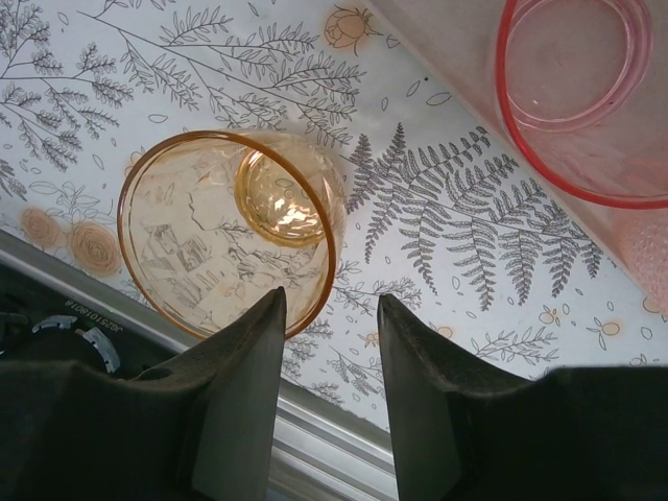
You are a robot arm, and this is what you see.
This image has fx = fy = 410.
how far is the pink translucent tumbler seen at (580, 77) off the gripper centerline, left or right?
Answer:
right: 11.0 cm
